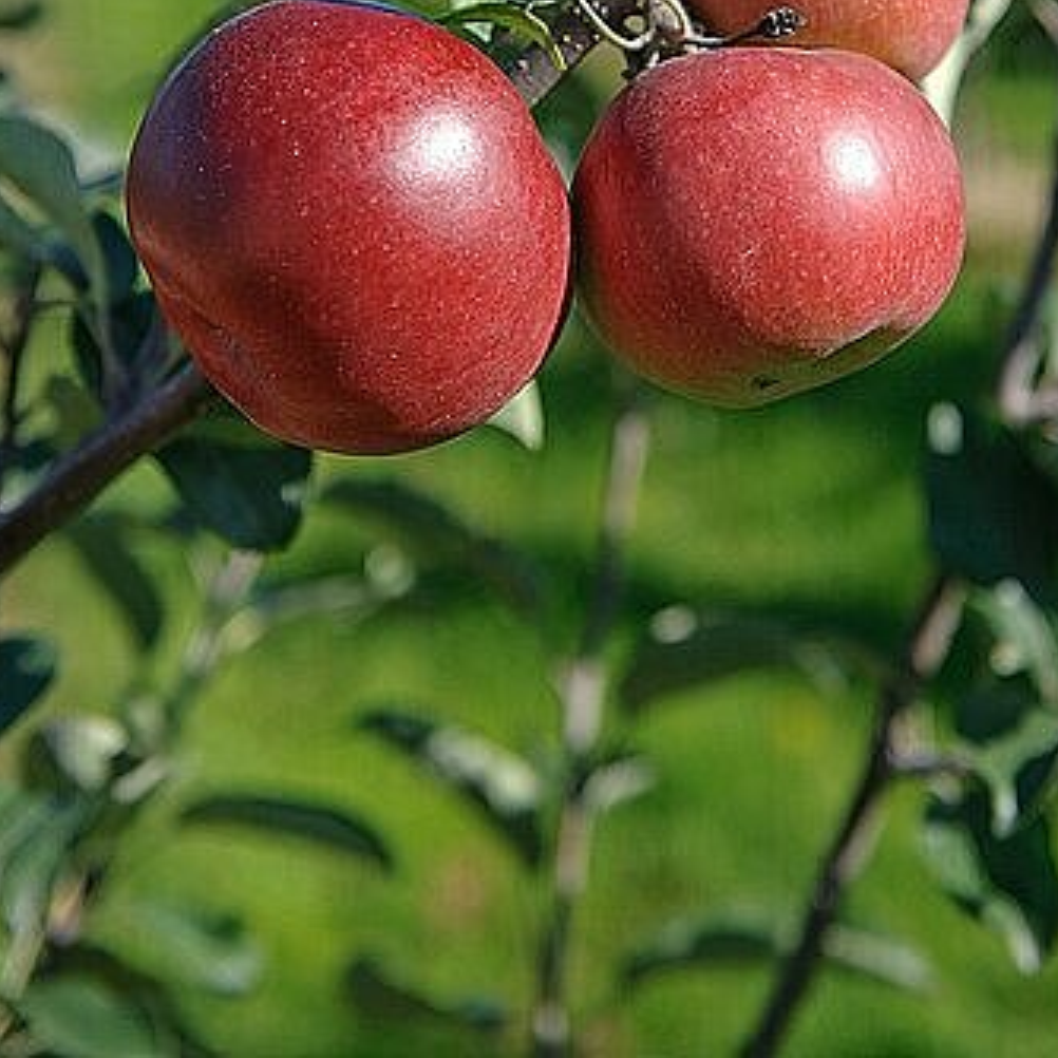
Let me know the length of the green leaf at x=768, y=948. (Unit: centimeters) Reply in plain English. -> Physically, the green leaf at x=768, y=948 is about 8.3 cm in length.
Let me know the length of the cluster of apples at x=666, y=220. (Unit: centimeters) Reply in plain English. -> Physically, the cluster of apples at x=666, y=220 is about 14.1 cm in length.
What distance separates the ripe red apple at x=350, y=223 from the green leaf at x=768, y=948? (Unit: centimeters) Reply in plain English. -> A string stretched from the ripe red apple at x=350, y=223 to the green leaf at x=768, y=948 would measure 45.4 cm.
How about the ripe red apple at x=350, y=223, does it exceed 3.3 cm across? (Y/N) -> Y.
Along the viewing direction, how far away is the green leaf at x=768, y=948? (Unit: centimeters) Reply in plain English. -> The distance between the lens and the green leaf at x=768, y=948 is 96.3 cm.
